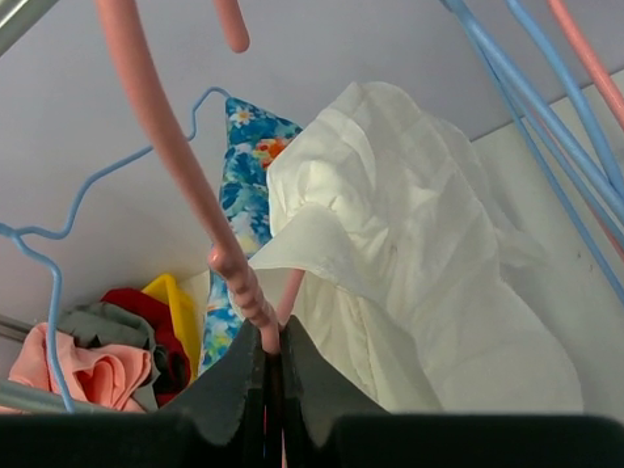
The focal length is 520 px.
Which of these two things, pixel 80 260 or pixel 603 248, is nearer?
pixel 603 248

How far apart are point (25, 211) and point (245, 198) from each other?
46.1cm

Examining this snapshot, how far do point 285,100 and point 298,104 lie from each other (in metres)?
0.017

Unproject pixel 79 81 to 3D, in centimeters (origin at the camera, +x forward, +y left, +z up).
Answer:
(53.4, 24.6, 16.1)

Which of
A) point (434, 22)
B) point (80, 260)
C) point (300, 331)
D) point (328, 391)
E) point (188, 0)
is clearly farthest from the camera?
point (80, 260)

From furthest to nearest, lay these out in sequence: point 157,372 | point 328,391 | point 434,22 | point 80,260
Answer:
point 80,260 → point 157,372 → point 434,22 → point 328,391

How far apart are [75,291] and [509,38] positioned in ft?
2.454

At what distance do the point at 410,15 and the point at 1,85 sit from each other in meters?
0.429

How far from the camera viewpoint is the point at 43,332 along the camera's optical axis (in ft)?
2.671

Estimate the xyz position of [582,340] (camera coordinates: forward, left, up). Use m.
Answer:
(0.510, -0.264, -0.104)

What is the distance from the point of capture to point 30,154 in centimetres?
60.1

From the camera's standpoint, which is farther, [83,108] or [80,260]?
[80,260]

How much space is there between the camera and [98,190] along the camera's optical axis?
2.188ft

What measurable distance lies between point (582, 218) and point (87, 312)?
709 millimetres

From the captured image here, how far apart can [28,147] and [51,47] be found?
0.487 feet

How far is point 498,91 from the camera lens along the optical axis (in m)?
0.619

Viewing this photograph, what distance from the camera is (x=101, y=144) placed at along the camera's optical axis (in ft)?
1.984

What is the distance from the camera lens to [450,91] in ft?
2.025

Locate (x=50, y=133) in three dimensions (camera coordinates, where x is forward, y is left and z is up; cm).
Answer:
(58.0, 30.3, 11.7)

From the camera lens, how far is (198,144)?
62.7cm

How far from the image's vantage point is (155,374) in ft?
2.169

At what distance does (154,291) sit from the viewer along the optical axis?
82.3cm

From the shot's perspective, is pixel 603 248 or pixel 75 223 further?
pixel 75 223
